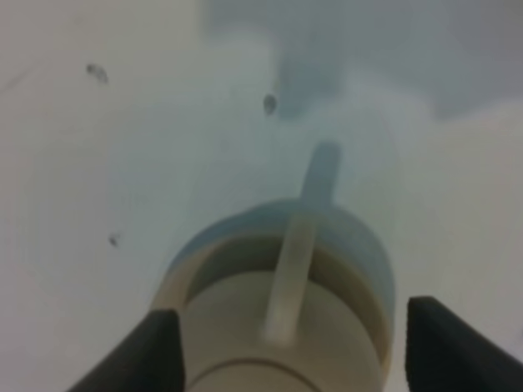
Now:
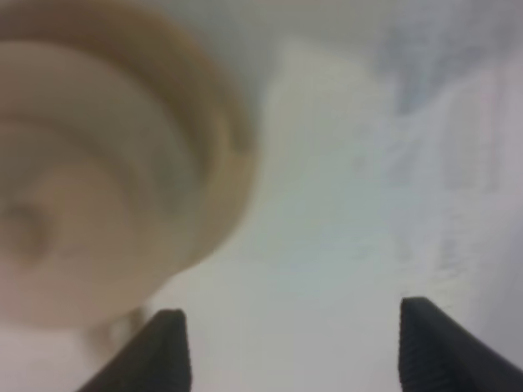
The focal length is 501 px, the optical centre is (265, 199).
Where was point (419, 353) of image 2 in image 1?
on the gripper
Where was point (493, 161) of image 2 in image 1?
out of view
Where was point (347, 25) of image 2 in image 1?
[486, 256]
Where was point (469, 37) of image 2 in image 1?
out of view
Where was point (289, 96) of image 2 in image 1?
hidden
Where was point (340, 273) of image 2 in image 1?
out of view
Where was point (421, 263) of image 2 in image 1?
out of view
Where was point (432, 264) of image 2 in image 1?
out of view
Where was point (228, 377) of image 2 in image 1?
out of view
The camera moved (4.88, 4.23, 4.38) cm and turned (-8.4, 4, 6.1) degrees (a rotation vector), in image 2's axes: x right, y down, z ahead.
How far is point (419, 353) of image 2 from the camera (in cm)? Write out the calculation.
In image 1: it moves with the camera, so can't triangulate
Estimated depth ~ 10.9 cm
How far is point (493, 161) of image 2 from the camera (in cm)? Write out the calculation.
In image 1: out of view, so can't triangulate
Estimated depth ~ 18.9 cm
